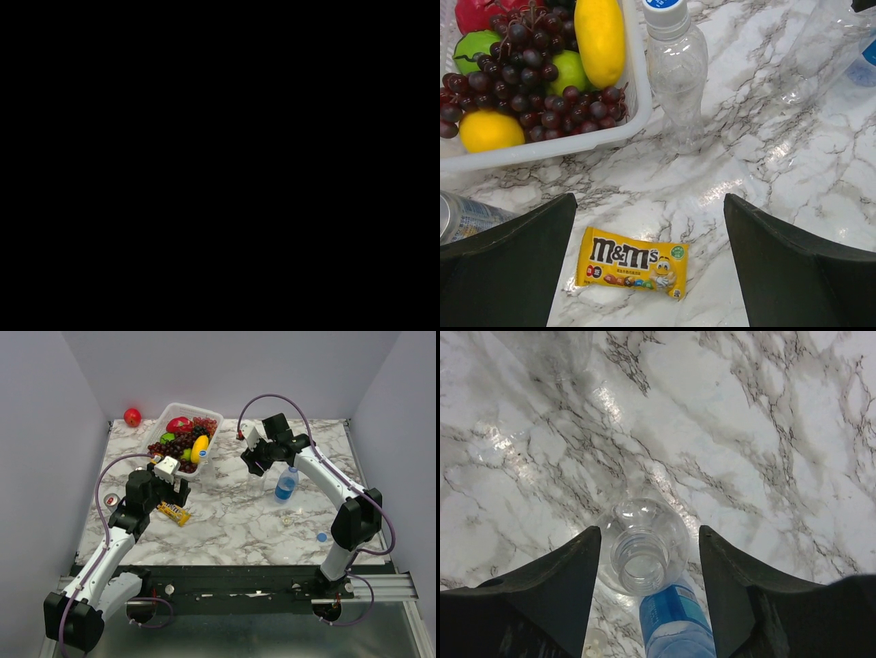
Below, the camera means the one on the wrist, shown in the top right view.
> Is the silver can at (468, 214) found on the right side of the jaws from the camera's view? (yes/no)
no
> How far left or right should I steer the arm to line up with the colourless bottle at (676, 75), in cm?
2.0cm right
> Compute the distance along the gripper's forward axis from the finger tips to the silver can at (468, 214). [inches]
about 1.2in
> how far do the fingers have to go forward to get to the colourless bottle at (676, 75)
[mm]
about 112mm
